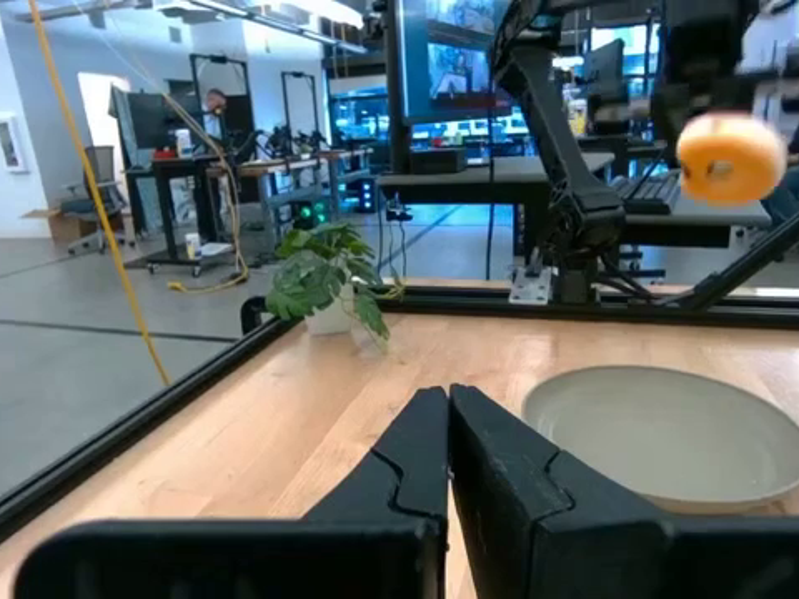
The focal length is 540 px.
how far is the hand from the white plate seen at (684,438) at the finger tips
Use m. Roughly is fine. Return JSON.
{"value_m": 0.41}

